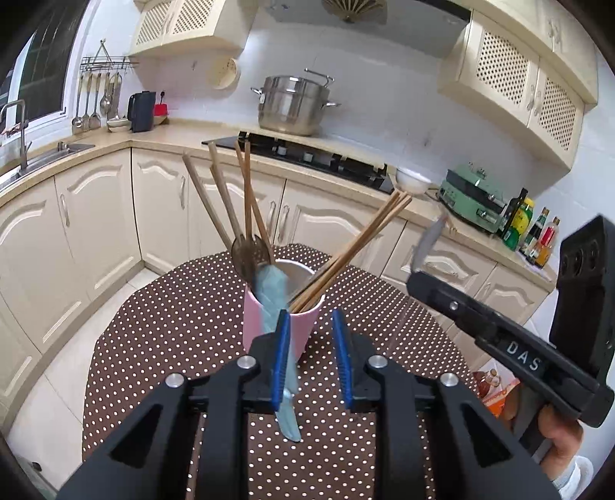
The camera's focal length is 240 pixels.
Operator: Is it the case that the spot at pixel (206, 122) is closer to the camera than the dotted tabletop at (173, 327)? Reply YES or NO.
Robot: NO
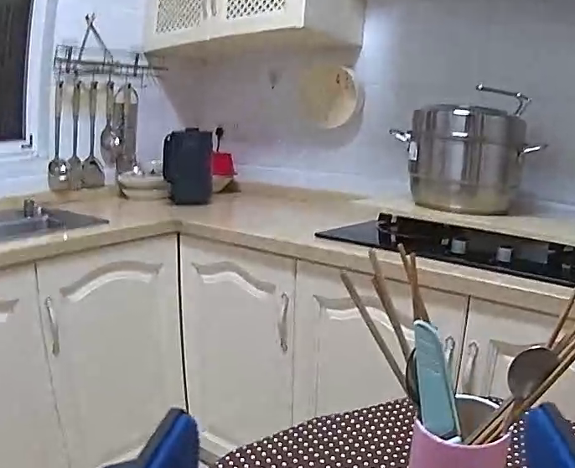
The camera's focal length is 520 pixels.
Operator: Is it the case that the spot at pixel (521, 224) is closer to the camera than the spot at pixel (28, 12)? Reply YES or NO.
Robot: YES
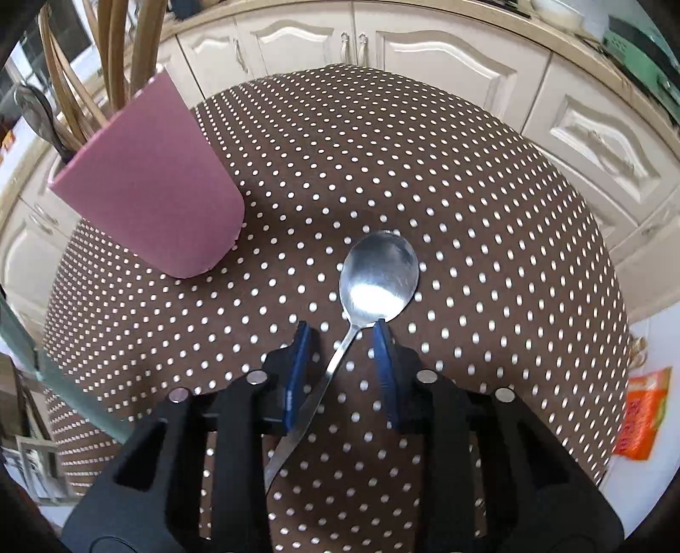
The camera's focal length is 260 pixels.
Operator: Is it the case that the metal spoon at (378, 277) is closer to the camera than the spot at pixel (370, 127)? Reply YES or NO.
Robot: YES
